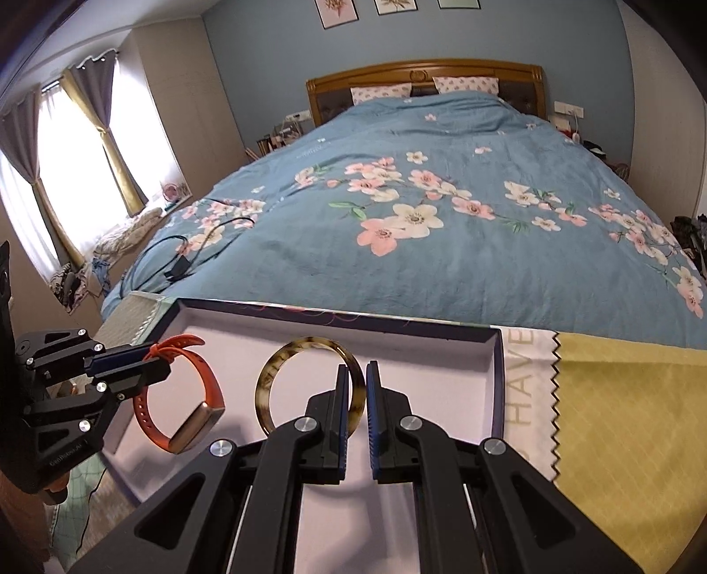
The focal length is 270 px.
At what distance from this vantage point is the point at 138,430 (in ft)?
0.57

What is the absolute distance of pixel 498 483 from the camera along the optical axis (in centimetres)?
5.0

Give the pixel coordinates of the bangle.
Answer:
[283, 367]

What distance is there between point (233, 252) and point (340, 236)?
21.5 centimetres

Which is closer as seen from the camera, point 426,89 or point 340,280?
point 340,280

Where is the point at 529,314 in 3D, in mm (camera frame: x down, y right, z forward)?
(10, 208, 277)

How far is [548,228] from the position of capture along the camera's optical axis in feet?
1.25

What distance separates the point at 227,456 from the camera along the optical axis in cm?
6.1

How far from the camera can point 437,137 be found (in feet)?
2.74

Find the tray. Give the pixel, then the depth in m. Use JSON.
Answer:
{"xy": [495, 353], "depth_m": 0.147}

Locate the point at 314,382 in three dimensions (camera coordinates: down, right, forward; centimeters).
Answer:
(5.3, -2.8, 18.3)

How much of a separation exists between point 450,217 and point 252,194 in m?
0.74

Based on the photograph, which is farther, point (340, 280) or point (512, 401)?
point (340, 280)

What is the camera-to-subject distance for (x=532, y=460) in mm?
113

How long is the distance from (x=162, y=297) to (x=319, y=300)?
23.3 cm

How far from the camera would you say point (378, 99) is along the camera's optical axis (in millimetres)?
1425

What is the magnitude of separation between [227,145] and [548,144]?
2.66 meters

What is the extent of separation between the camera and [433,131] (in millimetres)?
929

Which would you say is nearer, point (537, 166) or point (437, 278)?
point (437, 278)
